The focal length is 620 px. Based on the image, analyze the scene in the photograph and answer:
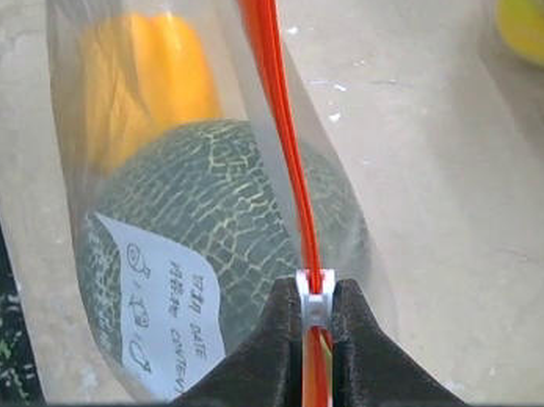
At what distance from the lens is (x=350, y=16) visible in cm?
43.7

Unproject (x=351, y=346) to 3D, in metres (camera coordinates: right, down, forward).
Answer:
(0.013, 0.023, 0.097)

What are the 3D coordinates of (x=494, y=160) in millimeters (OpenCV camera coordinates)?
(148, -29, 400)

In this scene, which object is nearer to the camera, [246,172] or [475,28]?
[246,172]

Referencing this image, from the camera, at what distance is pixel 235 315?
182 mm

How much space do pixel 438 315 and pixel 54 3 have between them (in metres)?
0.340

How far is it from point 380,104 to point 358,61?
1.37 inches

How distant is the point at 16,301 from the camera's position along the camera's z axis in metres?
0.406

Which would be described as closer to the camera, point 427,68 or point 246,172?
point 246,172

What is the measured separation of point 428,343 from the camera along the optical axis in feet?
1.220

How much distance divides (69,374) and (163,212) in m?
0.226

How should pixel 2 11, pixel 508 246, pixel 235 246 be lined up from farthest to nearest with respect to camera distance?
pixel 2 11 > pixel 508 246 > pixel 235 246

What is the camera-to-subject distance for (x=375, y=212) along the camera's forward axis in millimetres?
397

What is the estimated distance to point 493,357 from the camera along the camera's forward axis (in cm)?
36.6

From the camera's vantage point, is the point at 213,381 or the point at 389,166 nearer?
the point at 213,381

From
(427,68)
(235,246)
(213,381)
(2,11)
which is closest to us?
(213,381)

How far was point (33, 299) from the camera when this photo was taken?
15.80 inches

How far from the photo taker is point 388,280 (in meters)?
0.383

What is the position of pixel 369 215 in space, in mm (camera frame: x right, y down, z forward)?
(63, 8, 397)

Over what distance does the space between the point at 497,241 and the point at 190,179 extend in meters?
0.248

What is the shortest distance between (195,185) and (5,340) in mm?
258

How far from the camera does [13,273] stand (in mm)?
409
